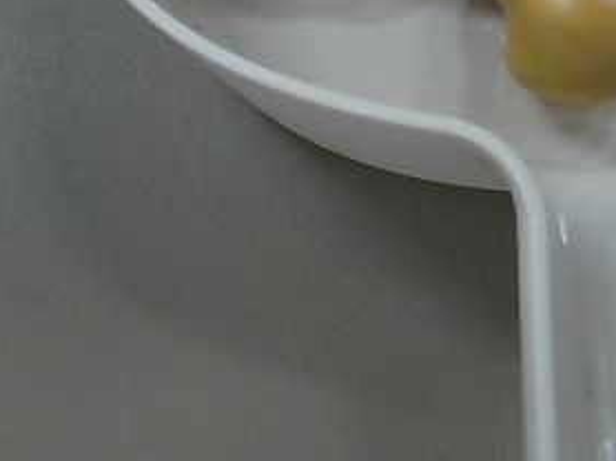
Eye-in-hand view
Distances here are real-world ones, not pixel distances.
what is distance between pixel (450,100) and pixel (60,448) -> 11.8 cm
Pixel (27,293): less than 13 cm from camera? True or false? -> false
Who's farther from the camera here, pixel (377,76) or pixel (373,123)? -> pixel (377,76)
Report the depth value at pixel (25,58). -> 25.8 cm
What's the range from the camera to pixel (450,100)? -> 23.9 cm
